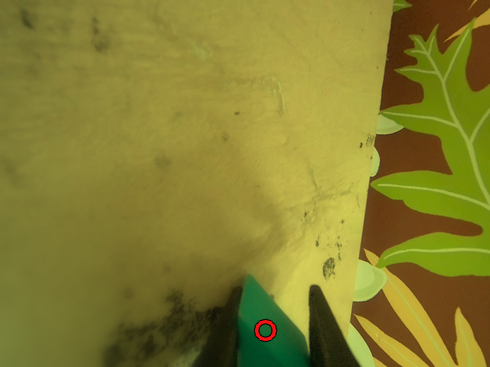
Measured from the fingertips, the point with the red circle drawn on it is 19 millimeters away.
